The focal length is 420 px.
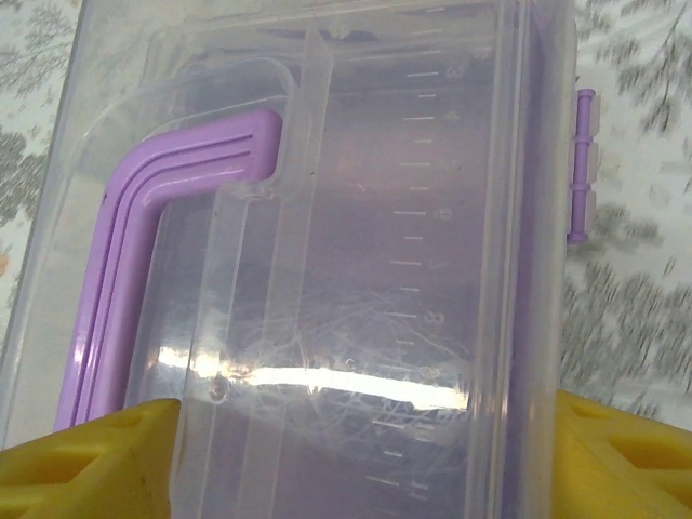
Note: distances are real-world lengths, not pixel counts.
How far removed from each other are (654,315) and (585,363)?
34 mm

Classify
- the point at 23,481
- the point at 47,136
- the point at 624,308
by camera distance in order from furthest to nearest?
1. the point at 47,136
2. the point at 624,308
3. the point at 23,481

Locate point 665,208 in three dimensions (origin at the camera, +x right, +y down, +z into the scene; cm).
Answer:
(13.6, -2.2, 18.0)

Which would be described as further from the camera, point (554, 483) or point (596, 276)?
point (596, 276)

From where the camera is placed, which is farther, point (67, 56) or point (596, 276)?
point (67, 56)

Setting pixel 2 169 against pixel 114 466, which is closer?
pixel 114 466

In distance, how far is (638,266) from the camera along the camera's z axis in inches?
7.05

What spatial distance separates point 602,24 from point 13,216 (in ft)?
1.275

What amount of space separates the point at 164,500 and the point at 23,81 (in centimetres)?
37.4

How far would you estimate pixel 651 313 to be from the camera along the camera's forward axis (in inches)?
6.87

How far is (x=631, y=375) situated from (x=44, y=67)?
42.8 centimetres

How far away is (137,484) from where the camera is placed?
76 mm

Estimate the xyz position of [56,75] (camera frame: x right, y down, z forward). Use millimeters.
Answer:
(-221, -139, 315)

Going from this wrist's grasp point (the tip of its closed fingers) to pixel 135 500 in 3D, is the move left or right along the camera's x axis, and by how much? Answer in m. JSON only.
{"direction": "left", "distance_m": 0.039}

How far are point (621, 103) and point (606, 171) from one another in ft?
0.109

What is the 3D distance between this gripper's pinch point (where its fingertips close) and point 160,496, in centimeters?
4.2

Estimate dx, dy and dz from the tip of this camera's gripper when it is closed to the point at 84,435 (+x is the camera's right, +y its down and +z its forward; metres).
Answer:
(-0.048, -0.004, -0.019)

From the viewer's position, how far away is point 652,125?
0.612 feet

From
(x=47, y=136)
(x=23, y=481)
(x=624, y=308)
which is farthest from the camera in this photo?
(x=47, y=136)

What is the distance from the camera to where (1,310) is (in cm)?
29.0

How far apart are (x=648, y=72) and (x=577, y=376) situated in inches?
5.56

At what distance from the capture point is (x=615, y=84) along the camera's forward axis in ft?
0.637

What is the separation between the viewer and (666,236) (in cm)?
17.8

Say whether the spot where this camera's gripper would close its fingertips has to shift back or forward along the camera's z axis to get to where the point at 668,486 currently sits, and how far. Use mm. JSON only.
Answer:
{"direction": "back", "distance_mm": 36}

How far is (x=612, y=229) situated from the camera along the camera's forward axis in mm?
184

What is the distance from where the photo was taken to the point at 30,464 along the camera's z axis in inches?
2.71

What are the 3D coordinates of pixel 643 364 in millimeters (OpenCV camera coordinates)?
(122, 44, 172)
